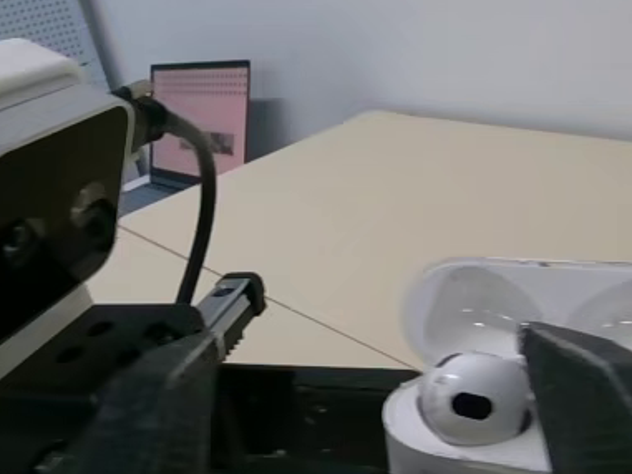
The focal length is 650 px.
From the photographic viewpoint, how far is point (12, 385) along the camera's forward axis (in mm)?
122

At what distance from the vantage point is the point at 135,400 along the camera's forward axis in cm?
7.4

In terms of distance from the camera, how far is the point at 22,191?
10.7 cm

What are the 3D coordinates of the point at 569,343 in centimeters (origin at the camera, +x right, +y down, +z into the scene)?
(3.4, 1.5, 8.7)

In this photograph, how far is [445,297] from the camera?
11.3cm

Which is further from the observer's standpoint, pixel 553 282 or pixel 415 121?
pixel 415 121

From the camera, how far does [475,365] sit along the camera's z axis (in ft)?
0.34

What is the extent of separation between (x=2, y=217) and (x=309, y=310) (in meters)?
0.36

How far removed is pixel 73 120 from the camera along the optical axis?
11.4 centimetres

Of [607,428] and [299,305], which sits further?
[299,305]

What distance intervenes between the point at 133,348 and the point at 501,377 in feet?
0.24

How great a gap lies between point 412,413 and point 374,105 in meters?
0.83

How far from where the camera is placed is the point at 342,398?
0.13 metres

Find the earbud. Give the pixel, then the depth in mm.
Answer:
(475, 391), 101 mm

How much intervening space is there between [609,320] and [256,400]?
0.242ft

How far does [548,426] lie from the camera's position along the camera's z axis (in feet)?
0.29

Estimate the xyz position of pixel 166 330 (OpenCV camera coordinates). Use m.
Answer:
(-0.032, 0.020, 0.140)

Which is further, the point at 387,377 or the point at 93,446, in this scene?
the point at 387,377
